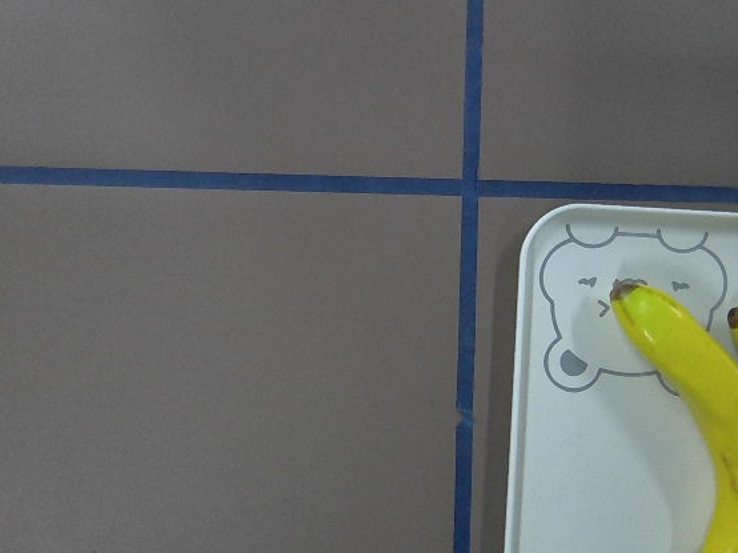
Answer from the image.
the surface at (541, 488) / the surface at (263, 189) distance = 0.241 m.
Euclidean the surface at (648, 245)–the surface at (557, 404) = 0.109 m.
the surface at (398, 449) z distance from camera = 0.368 m.
